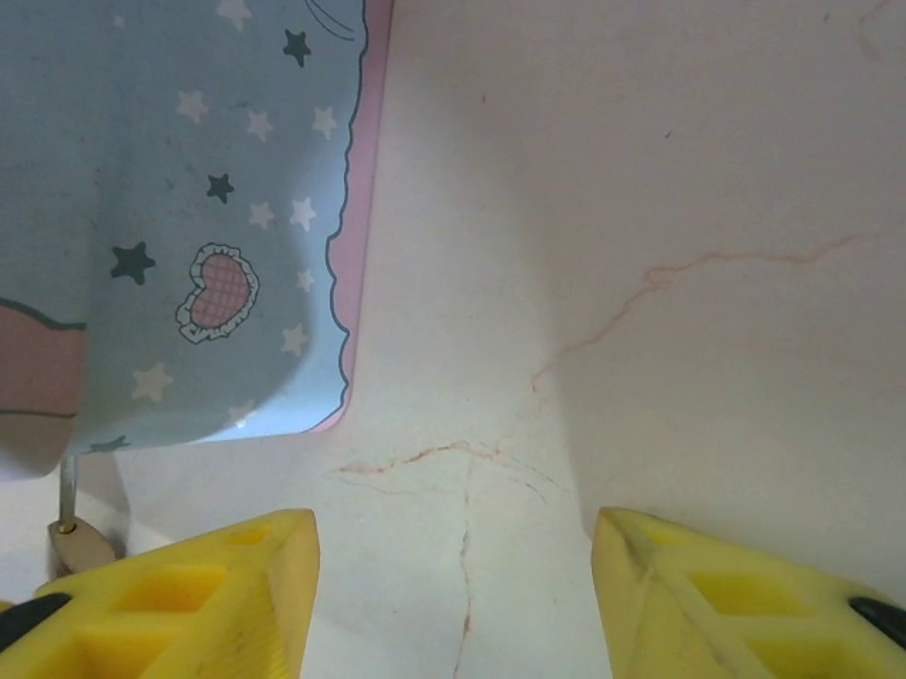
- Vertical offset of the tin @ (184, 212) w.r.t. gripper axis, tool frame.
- 5.2 cm up
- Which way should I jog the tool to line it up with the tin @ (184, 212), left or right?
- left
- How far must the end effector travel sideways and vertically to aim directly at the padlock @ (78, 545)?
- 11.9 cm left and 6.4 cm down
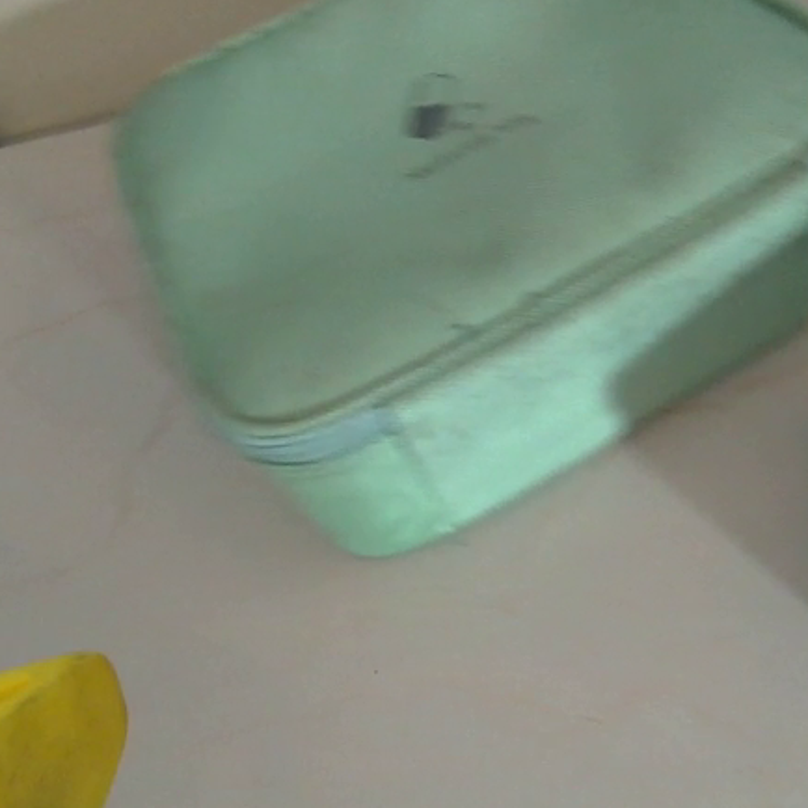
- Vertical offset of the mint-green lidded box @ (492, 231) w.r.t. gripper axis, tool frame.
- 1.8 cm up
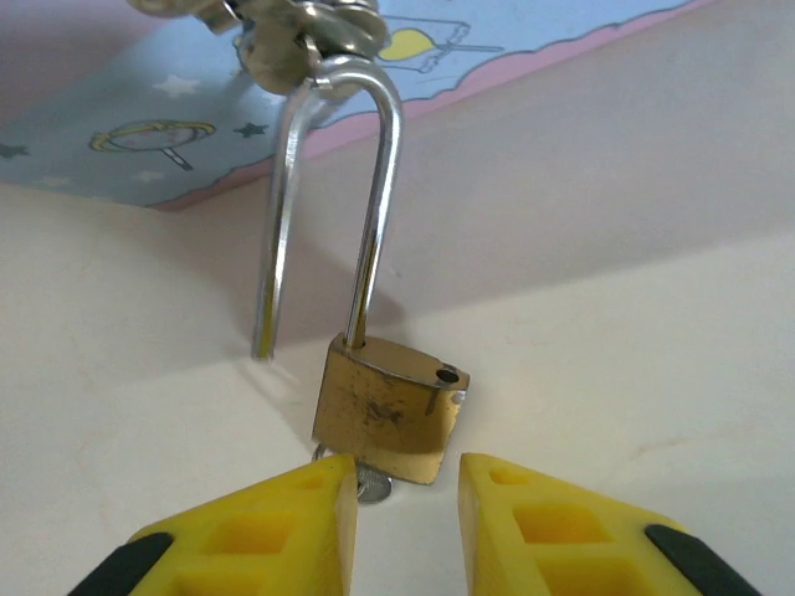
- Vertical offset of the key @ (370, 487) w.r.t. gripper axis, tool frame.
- 2.1 cm down
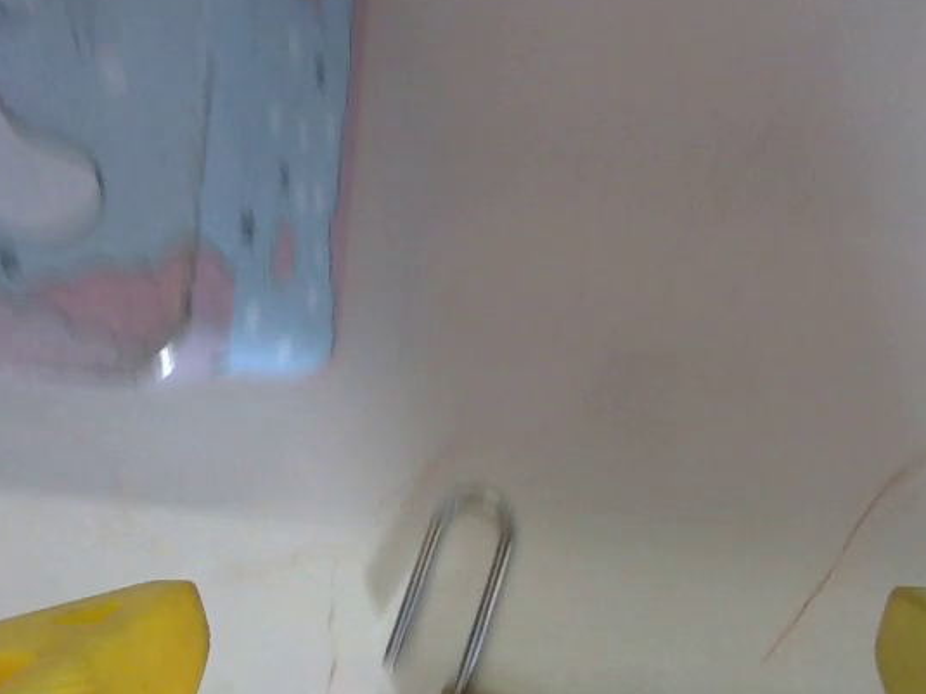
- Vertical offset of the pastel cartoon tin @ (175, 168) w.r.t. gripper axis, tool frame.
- 5.1 cm up
